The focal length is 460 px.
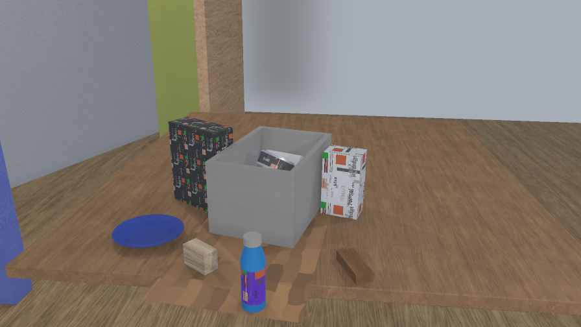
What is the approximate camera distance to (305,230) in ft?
3.437

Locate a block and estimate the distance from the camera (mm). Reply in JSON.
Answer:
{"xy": [200, 256], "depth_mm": 868}

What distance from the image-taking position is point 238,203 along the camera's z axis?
98.1 centimetres

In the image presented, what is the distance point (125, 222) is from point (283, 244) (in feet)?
1.201

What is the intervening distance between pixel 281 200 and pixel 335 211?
217 millimetres

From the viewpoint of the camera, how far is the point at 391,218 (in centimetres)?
111.2

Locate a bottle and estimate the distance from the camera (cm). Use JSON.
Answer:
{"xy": [253, 274], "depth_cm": 75.0}

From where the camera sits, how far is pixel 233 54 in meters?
2.525

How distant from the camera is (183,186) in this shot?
1162mm

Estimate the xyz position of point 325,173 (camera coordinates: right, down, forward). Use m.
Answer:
(0.083, 0.024, 1.091)

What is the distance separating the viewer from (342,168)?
3.509 ft

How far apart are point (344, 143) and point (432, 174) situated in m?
0.372

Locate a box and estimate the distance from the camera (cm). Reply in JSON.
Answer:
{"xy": [343, 181], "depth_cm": 108.0}

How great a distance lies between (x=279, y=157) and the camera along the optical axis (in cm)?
102.5

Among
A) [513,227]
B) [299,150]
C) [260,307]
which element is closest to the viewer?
[260,307]

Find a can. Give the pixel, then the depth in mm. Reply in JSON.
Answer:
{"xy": [273, 161], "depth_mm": 1024}

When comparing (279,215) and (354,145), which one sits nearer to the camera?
(279,215)

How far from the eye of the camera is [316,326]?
6.574ft

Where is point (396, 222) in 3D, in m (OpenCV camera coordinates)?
(0.253, 0.140, 1.093)

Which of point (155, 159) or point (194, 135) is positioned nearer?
point (194, 135)

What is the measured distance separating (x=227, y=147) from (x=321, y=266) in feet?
1.158
